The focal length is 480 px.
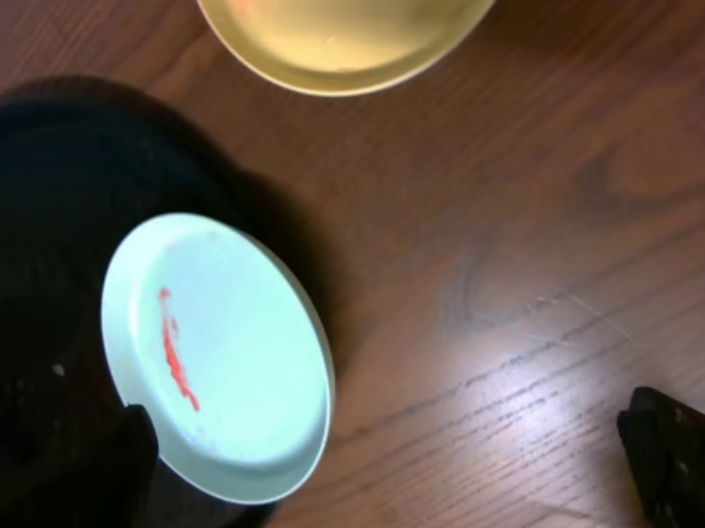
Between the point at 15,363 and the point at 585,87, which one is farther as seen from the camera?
the point at 15,363

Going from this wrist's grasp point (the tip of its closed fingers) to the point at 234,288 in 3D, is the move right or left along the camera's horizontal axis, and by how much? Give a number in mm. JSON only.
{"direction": "left", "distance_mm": 78}

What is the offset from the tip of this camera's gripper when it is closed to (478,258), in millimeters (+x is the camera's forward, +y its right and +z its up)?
(164, 65, 37)

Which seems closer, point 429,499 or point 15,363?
point 429,499

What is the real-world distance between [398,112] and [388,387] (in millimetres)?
163

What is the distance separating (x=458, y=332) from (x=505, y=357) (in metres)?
0.029

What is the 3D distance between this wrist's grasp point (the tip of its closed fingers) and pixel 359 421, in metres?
0.220

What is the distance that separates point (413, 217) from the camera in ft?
0.875

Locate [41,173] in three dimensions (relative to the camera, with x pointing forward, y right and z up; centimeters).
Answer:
(35.2, -22.3, 6.5)

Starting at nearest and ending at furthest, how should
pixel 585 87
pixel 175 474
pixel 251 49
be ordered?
1. pixel 585 87
2. pixel 251 49
3. pixel 175 474

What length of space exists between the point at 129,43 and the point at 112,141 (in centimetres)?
6.3

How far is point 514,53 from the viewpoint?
233mm

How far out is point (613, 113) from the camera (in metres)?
0.223

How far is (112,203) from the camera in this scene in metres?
0.335

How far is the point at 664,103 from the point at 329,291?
20.1 centimetres

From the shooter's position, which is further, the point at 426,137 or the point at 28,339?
the point at 28,339

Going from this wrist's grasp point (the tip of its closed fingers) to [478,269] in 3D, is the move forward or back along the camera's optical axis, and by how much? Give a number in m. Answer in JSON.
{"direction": "forward", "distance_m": 0.165}

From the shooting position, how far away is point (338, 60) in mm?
259

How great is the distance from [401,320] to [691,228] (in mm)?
156

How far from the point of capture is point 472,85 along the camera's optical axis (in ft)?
0.795

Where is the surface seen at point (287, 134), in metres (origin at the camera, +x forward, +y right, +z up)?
(0.283, -0.038, 0.077)

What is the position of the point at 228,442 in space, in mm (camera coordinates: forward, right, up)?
(326, -83, -121)

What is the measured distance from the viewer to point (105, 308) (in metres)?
0.335

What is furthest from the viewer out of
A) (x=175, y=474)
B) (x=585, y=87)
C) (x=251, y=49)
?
(x=175, y=474)

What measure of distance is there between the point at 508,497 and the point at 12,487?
0.911 feet

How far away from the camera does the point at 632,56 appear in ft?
0.707

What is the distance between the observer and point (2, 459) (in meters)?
0.431
